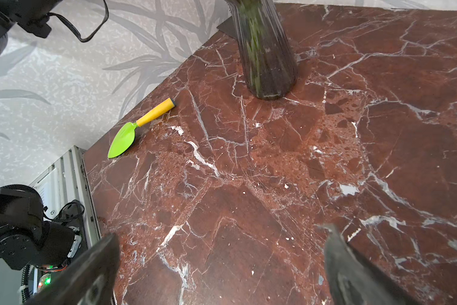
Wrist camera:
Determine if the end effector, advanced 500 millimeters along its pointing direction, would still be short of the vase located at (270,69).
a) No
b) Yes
a
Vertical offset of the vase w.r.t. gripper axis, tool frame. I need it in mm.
Up 5 millimeters.
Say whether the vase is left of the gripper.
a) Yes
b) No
b
